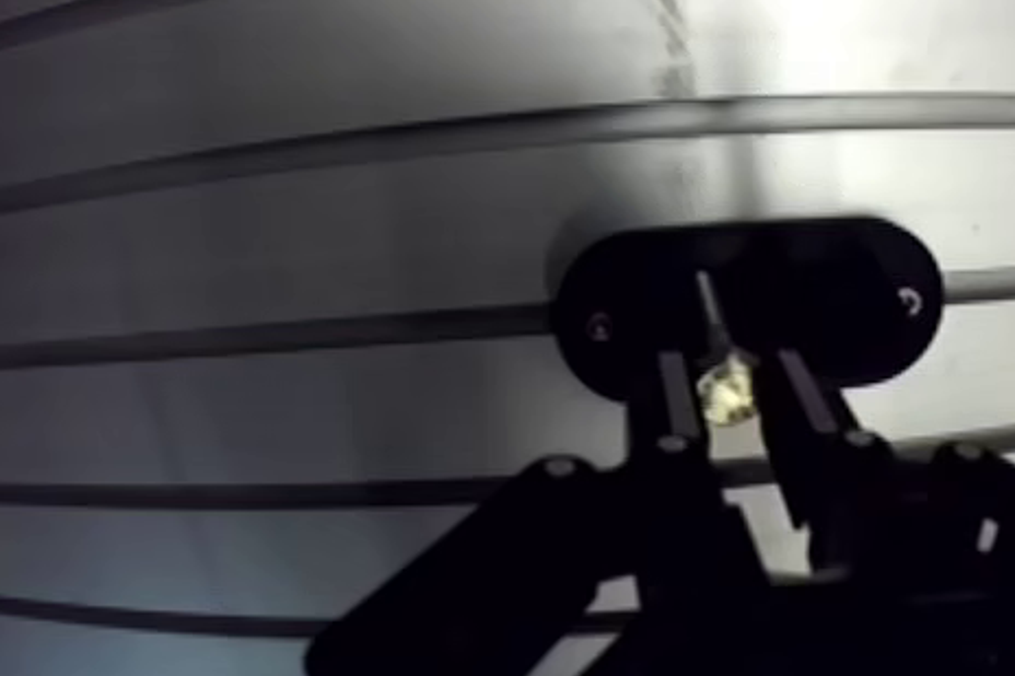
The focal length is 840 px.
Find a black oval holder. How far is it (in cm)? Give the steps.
Position in the image: (854, 292)
Edge pixels: (547, 319), (945, 296)
Apparent size = √((945 − 547)² + (319 − 296)²) = 399 px
Actual size ≈ 10.6 cm
Distance from the camera = focal length × actual size ÷ apparent size = 840 × 10.6 ÷ 399 = 22.3 cm
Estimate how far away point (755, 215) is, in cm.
21.5
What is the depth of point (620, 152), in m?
0.210
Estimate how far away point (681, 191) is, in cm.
21.3
